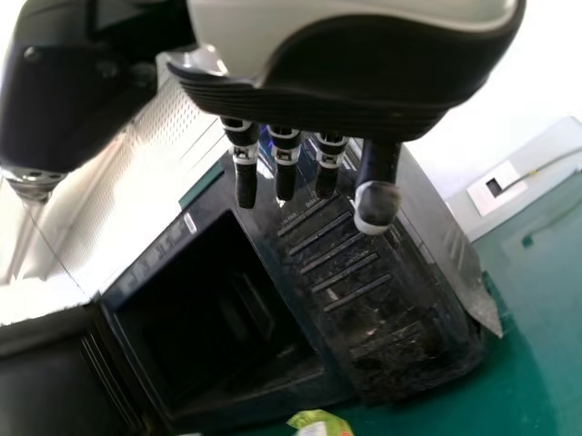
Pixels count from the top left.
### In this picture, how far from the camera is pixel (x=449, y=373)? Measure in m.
Pixel (x=449, y=373) is at a depth of 0.231 meters.

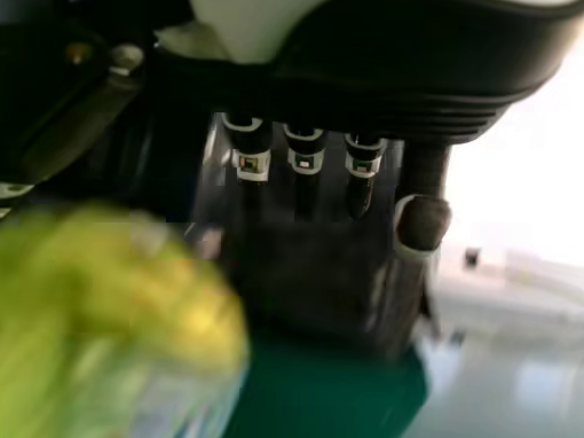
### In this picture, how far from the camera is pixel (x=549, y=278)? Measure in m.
Pixel (x=549, y=278) is at a depth of 0.664 meters.

